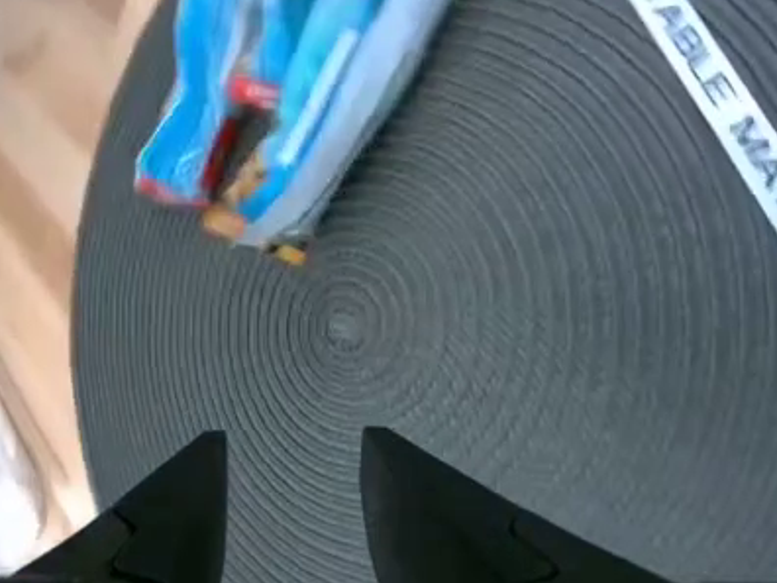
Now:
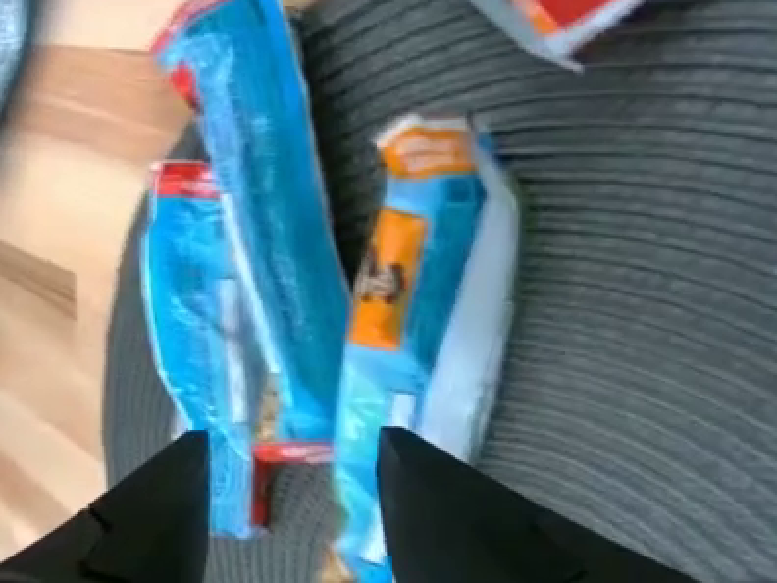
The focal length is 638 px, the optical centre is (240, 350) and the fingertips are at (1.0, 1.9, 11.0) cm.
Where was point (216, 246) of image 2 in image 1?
out of view
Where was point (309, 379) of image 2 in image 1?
[288, 18]
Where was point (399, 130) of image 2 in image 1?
out of view
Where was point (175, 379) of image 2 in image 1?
[188, 38]
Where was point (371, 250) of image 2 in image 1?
out of view
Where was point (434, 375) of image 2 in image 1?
[375, 22]
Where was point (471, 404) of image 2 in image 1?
[395, 63]
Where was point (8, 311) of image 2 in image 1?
[59, 19]
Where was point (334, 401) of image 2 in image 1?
[297, 42]
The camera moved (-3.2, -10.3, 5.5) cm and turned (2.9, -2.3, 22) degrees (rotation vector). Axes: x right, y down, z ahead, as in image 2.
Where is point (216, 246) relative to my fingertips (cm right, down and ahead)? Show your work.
Same point in image 1: out of view, so can't triangulate
Depth by eye ≈ 18.1 cm
Right of the camera = (x − centre x) × depth / focal length = (216 − 240) × 18.1 / 638 = -0.7 cm
Down from the camera = (y − centre y) × depth / focal length = (246 − 350) × 18.1 / 638 = -3.0 cm
Offset = (right, down, depth) − fingertips = (-0.7, -3.0, 18.1) − (1.0, 1.9, 11.0) = (-1.7, -4.9, 7.1) cm
Between the fingers? no
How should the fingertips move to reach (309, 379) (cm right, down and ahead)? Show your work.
Same point in image 1: (288, 18)
Lens distortion: small
Without the rotation = (288, 18) rotated by (-2.9, 2.3, -22) degrees = (193, 59)
Shift in y = 59 − 379 = -320 px
Pixels from centre = 59 − 350 = -291 px
Depth = (focal length × move down − pixels from centre × move ahead) / shift = (638 × (-10.3) − (-291) × 5.5) / (-320) = (-6571.4 − (-1600.5)) / (-320) = -4970.9 / (-320) = 15.5 cm
Right of the camera = (x − centre x) × depth / focal length = (309 − 240) × 15.5 / 638 = 1.7 cm
Down from the camera = (y − centre y) × depth / focal length = (379 − 350) × 15.5 / 638 = 0.7 cm
Offset = (right, down, depth) − fingertips = (1.7, 0.7, 15.5) − (1.0, 1.9, 11.0) = (0.7, -1.2, 4.5) cm
Between the fingers? no
